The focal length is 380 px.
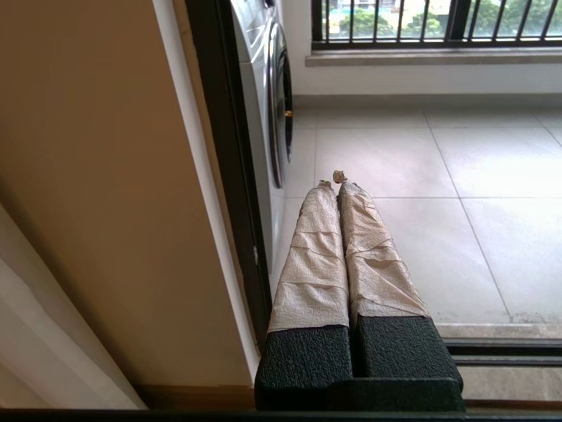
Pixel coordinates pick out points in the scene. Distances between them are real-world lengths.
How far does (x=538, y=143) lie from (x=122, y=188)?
7.115 feet

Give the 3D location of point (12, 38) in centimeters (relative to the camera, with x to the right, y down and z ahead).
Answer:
(-29.1, -18.7, 43.1)

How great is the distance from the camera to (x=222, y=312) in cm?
75.3

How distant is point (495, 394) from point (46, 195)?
3.502 feet

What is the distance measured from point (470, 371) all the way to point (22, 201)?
1.067 meters

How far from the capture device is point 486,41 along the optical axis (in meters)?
2.293

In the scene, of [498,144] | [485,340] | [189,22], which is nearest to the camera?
[189,22]

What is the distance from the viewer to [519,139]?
2.006 metres

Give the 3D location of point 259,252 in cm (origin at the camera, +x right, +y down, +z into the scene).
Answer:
(-4.2, 8.7, 79.3)

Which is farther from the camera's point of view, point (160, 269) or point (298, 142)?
point (298, 142)

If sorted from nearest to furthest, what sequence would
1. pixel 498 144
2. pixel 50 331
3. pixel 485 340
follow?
pixel 50 331 < pixel 485 340 < pixel 498 144

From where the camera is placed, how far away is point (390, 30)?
2306 mm

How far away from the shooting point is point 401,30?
2.308 metres

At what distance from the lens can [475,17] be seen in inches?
88.27

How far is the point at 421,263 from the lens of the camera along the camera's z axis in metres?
1.359

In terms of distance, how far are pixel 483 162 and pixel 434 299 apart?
0.967 meters

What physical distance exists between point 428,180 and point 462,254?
476mm

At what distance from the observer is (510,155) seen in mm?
1887

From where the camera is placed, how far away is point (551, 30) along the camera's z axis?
2229mm

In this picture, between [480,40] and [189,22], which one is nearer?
[189,22]

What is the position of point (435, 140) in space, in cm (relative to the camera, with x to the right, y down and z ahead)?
(84.4, -38.2, 202.7)

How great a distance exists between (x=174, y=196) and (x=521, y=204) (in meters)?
1.584
